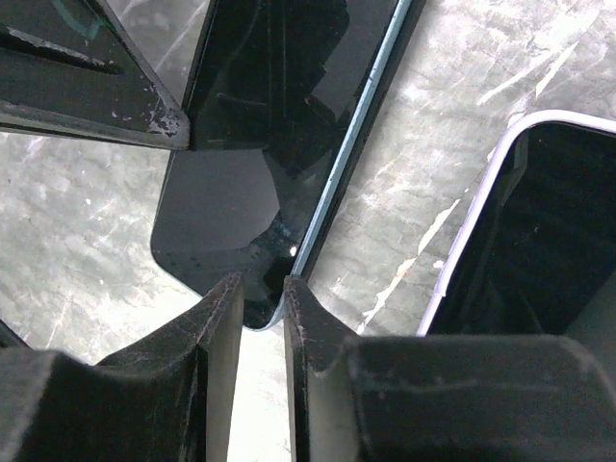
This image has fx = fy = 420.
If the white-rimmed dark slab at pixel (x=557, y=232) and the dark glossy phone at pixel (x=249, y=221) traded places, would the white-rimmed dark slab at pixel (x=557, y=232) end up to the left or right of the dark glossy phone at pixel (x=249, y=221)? left
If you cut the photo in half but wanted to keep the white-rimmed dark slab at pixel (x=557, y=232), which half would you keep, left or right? right
